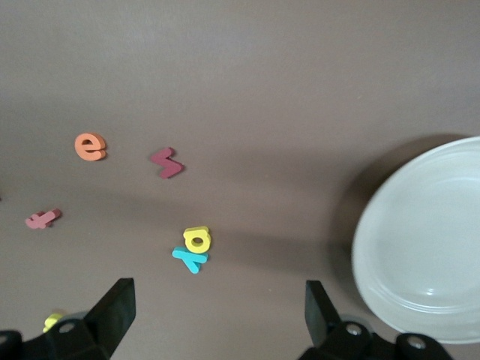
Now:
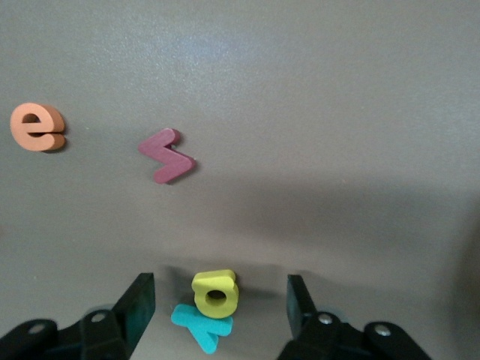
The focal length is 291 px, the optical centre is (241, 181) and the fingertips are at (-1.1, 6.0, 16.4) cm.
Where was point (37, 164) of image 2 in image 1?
[90, 167]
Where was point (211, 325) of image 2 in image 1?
[195, 257]
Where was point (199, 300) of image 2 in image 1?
[187, 243]
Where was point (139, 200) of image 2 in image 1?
[151, 187]
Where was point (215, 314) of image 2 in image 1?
[197, 251]
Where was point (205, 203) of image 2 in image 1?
[190, 188]
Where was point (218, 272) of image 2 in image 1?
[198, 227]
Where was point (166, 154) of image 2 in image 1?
[166, 162]
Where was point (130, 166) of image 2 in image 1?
[145, 168]
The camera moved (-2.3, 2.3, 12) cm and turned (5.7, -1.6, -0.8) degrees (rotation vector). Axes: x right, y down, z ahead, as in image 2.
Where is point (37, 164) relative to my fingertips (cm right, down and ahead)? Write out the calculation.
In image 1: (90, 167)
Lens distortion: small
With the camera's turn undone = (90, 167) rotated by (-5.7, 1.6, 0.8) degrees = (100, 194)
Parallax in x = 100 − 37 = 63 px
Pixels from centre = 100 − 241 = -141 px
Depth = (focal length × move right − pixels from centre × move ahead) / parallax = (291 × (-2.3) − (-141) × 12) / 63 = (-669.3 − (-1692)) / 63 = 1022.7 / 63 = 16.2 cm
Right of the camera ≈ -11.5 cm
Down from the camera ≈ -0.9 cm
Offset = (right, down, depth) − fingertips = (-11.5, -0.9, 16.2) − (-1.1, 6.0, 16.4) = (-10.4, -6.9, -0.2) cm
Would the fingertips close on that exact spot? no
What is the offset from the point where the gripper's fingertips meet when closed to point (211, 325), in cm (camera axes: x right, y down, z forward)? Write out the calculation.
In image 1: (195, 257)
Lens distortion: small
With the camera's turn undone = (195, 257) rotated by (-5.7, 1.6, 0.8) degrees = (201, 288)
Parallax in y = 288 − 325 = -37 px
Pixels from centre = 288 − 181 = 107 px
Depth = (focal length × move down − pixels from centre × move ahead) / parallax = (291 × 2.3 − 107 × 12) / (-37) = (669.3 − 1284) / (-37) = -614.7 / (-37) = 16.6 cm
Right of the camera = (x − centre x) × depth / focal length = (211 − 241) × 16.6 / 291 = -1.7 cm
Down from the camera = (y − centre y) × depth / focal length = (325 − 181) × 16.6 / 291 = 8.2 cm
Offset = (right, down, depth) − fingertips = (-1.7, 8.2, 16.6) − (-1.1, 6.0, 16.4) = (-0.6, 2.2, 0.2) cm
Would the fingertips close on that exact spot? no
